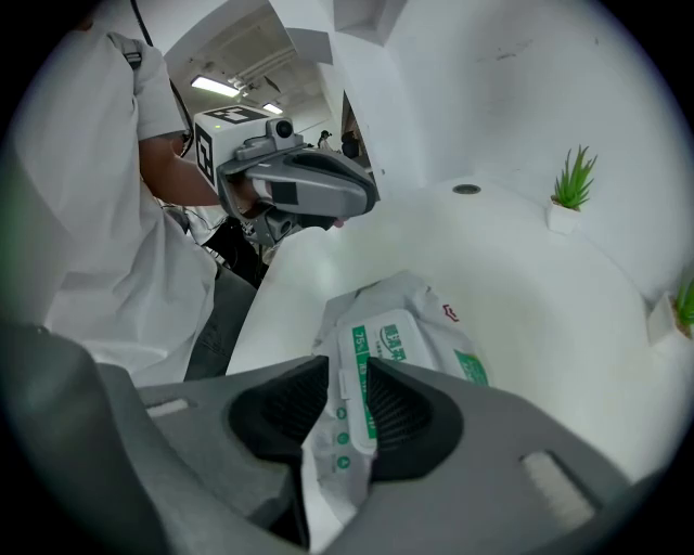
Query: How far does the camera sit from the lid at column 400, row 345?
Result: 112 mm.
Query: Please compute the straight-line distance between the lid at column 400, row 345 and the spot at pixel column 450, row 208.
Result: 304 mm.
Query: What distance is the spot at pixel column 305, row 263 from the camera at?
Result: 333 mm.
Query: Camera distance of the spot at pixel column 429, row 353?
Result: 104 mm.
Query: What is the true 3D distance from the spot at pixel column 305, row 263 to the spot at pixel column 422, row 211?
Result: 267 mm.
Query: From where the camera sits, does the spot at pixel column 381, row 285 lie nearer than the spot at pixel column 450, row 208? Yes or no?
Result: Yes.
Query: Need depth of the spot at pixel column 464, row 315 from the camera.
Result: 145 mm.
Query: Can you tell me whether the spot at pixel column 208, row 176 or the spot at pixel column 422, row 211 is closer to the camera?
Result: The spot at pixel column 208, row 176.
